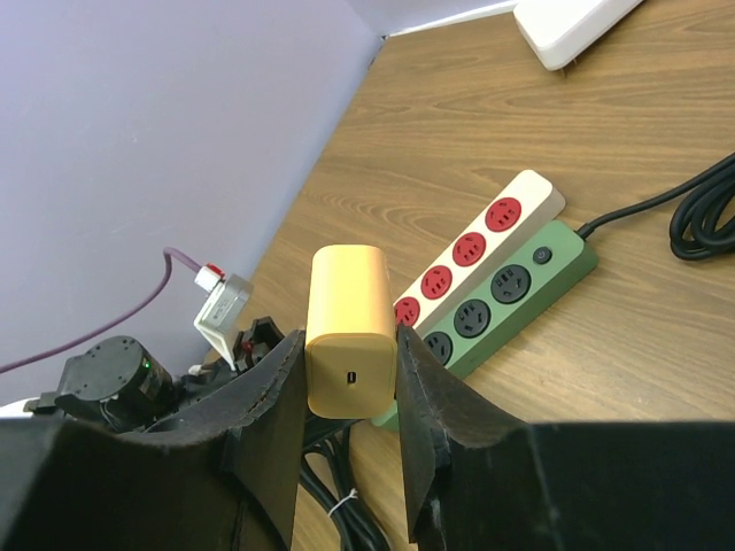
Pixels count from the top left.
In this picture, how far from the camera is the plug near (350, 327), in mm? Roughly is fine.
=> About 128 mm.
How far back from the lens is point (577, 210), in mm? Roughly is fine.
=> I'd say 402 mm.
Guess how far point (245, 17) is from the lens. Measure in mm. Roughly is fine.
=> About 719 mm.
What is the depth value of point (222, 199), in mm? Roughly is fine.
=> Roughly 783 mm from the viewpoint.
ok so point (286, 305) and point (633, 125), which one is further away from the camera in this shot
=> Point (286, 305) is more distant.
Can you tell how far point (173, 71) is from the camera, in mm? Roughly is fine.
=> That's 688 mm.
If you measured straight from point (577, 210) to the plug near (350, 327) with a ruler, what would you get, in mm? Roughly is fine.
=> Roughly 342 mm in a straight line.
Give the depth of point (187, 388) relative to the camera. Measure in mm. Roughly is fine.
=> 394 mm.
